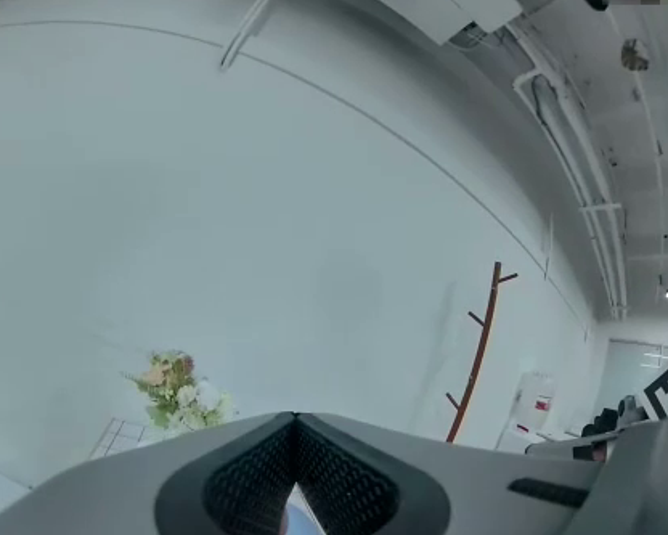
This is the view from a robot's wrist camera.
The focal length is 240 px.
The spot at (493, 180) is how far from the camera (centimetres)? 145.0
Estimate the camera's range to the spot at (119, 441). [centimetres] 37.3
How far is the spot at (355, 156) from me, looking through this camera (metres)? 0.941
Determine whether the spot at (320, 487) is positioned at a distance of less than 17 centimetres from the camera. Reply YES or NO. YES
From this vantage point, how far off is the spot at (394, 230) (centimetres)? 99.3
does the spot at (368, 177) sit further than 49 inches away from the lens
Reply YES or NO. NO
